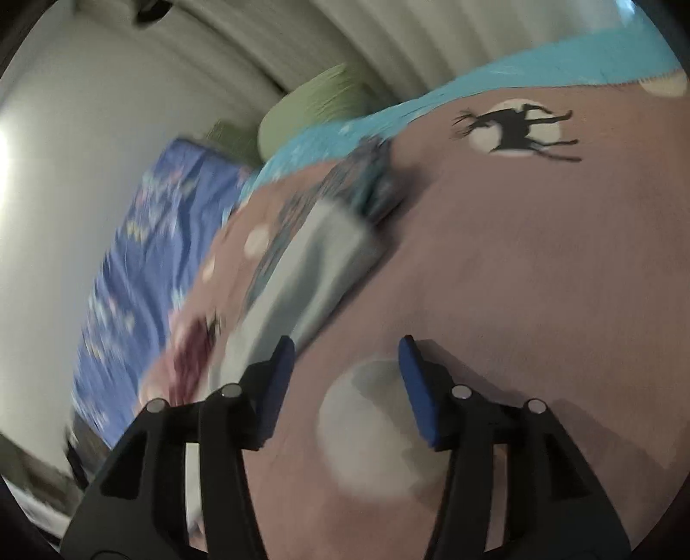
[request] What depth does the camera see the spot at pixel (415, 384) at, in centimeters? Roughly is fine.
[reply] About 9 cm
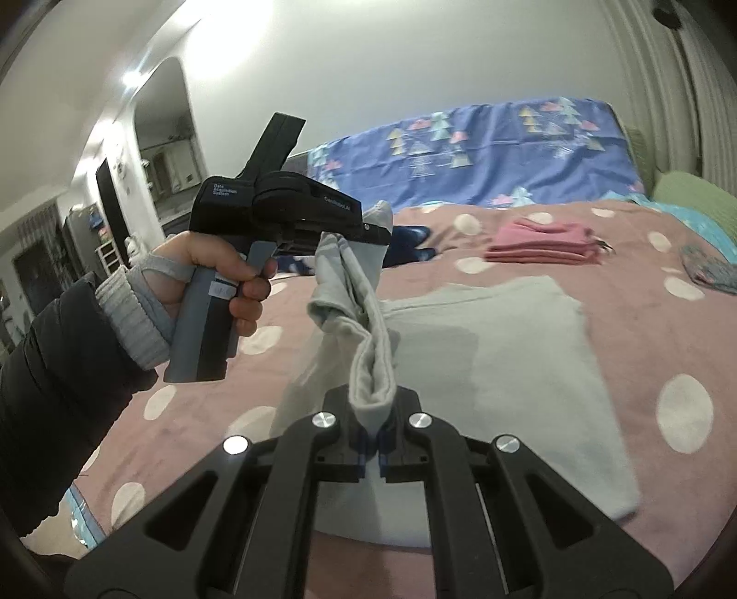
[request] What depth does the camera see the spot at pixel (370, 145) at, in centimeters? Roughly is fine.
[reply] About 113 cm
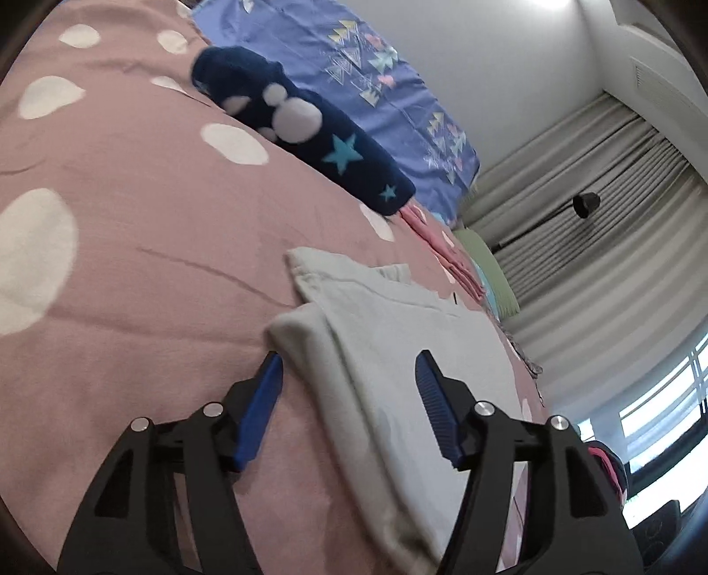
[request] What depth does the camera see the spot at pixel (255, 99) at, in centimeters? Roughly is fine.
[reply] About 25 cm
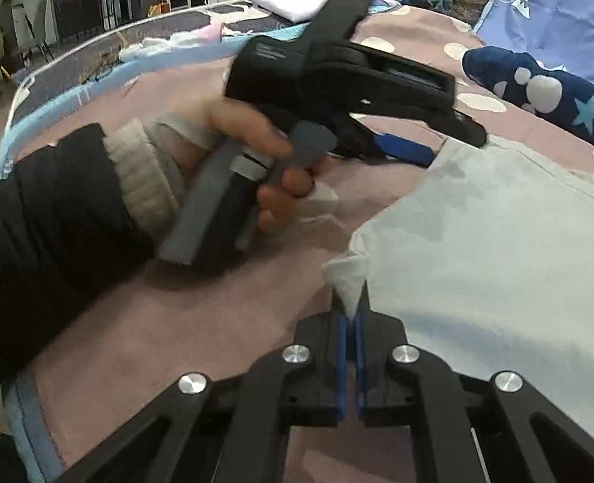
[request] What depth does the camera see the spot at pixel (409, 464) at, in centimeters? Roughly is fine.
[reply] About 11 cm
